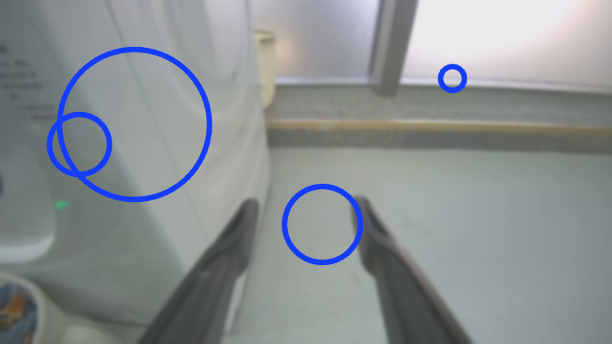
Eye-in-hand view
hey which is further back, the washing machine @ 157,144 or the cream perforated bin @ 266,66 cream perforated bin
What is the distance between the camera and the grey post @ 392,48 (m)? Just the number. 0.891
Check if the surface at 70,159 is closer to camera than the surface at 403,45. yes
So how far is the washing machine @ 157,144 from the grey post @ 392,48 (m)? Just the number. 0.940
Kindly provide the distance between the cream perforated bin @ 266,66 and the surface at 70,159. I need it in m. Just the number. 0.698
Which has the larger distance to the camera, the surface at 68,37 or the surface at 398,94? surface at 398,94
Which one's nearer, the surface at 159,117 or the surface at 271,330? surface at 159,117
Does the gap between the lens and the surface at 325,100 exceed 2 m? no
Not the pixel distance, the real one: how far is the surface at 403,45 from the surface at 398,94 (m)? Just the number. 0.207
